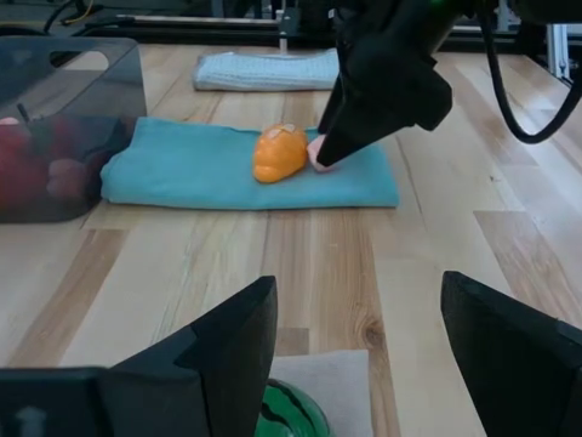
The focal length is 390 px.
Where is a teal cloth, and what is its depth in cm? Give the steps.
Position in the image: (184, 165)
Endpoints: (111, 158), (394, 181)
Apparent span = √((394 − 111)² + (181 − 158)²) = 284 px
True span ≈ 23.1 cm
Depth = focal length × true span / apparent span = 390 × 23.1 / 284 = 31.7 cm
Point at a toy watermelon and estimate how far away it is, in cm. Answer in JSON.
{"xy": [291, 418], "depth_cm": 12.2}
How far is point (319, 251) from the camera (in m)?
0.281
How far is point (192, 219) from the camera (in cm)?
30.3
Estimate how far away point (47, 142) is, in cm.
26.1
